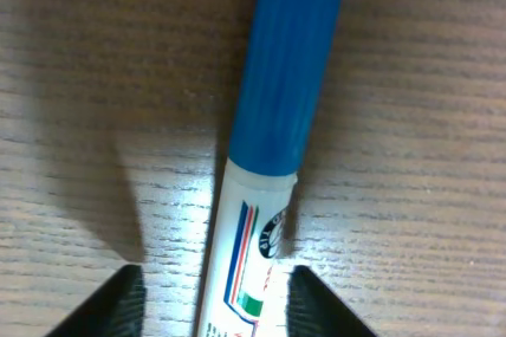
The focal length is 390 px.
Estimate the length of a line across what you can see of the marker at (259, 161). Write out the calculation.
True span ~ 1.4 cm
Endpoints: (230, 156), (297, 168)
Apparent span = sqrt((297 - 230)**2 + (168 - 156)**2) = 68 px
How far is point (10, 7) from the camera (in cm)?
7.5
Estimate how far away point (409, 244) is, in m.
0.102
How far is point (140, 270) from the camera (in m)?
0.092
